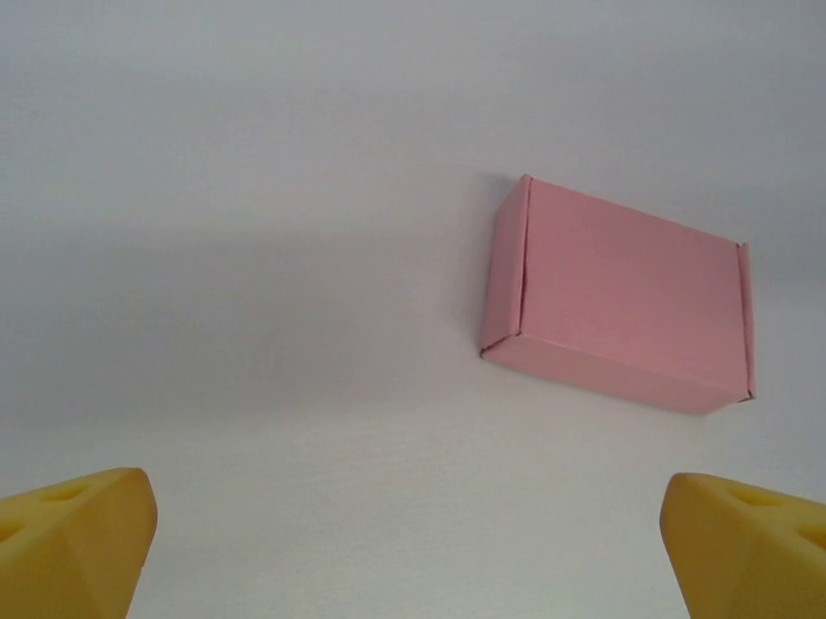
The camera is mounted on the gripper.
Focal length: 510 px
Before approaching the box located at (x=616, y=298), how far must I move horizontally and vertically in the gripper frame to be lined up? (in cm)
10.5 centimetres to the right and 4.1 centimetres down
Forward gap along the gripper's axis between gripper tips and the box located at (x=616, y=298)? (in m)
0.176 metres
